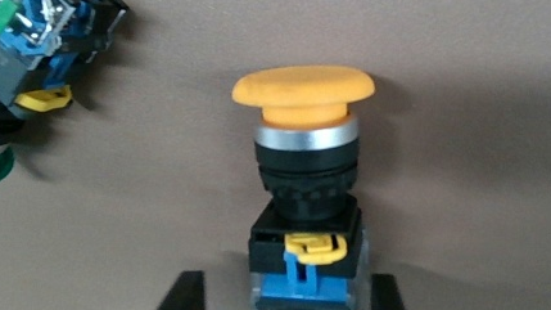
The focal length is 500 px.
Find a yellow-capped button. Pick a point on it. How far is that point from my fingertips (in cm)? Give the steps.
Where the fingertips would meet: at (290, 298), depth ~ 16.4 cm
Yellow-capped button: at (298, 97), depth ~ 12.3 cm
Forward = object depth - fingertip depth = 12.3 - 16.4 = -4.1 cm
Right of the fingertips ~ 0.5 cm
Down from the fingertips ~ -6.5 cm
Straight-line distance = sqrt(forward**2 + right**2 + down**2) = sqrt((-4.1)**2 + 0.5**2 + (-6.5)**2) = 7.7 cm
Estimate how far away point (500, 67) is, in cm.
14.3
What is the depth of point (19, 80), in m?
0.139
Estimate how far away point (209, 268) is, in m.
0.176
